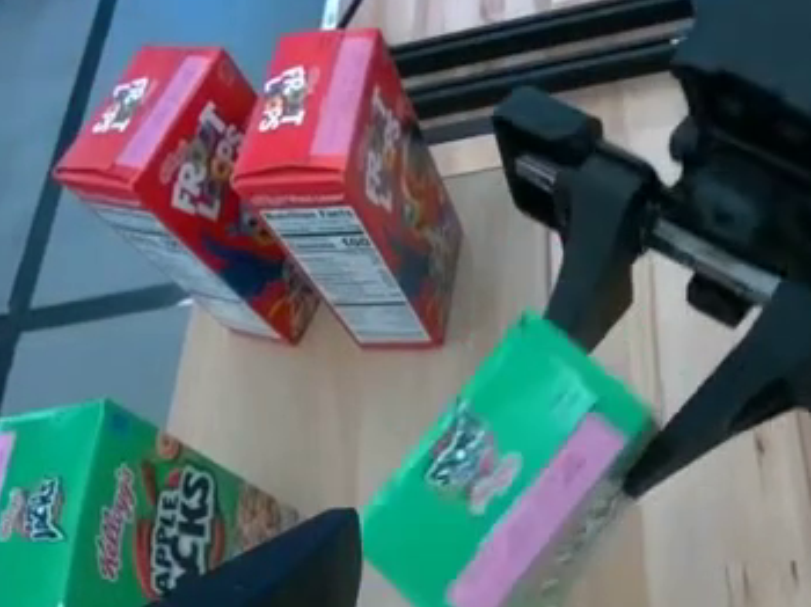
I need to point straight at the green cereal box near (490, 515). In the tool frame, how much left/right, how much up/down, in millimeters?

left 17 mm / down 27 mm

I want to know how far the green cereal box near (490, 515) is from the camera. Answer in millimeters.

approximately 174 mm

